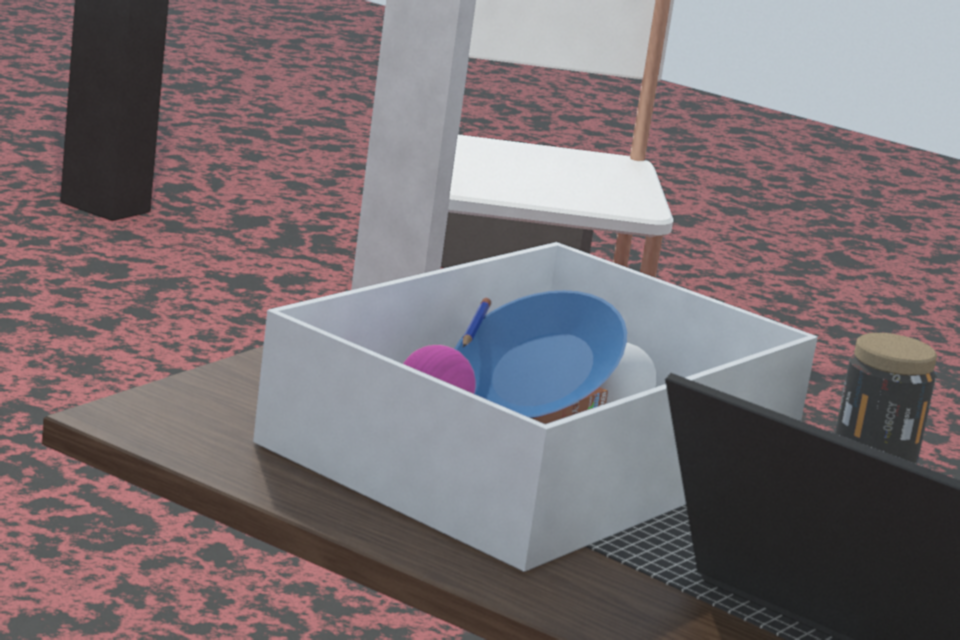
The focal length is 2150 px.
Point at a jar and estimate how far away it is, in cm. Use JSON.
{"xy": [888, 394], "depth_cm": 188.9}
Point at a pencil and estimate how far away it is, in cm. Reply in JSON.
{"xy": [476, 321], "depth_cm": 193.3}
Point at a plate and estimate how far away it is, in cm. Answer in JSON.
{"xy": [545, 350], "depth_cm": 192.7}
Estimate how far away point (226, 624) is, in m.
2.999
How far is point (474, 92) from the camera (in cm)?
634.0
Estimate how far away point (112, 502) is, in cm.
332.7
